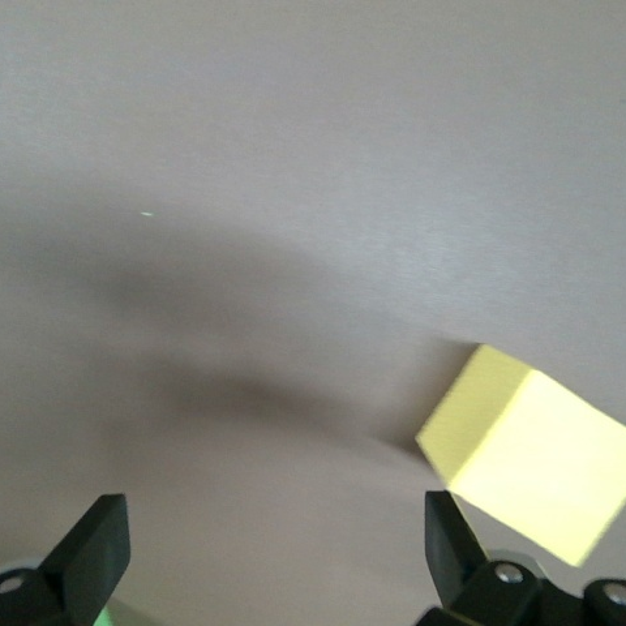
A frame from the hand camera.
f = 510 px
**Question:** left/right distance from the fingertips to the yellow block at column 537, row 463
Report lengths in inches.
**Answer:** Right by 4.0 in

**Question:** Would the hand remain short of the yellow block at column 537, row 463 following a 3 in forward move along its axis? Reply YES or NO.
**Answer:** NO

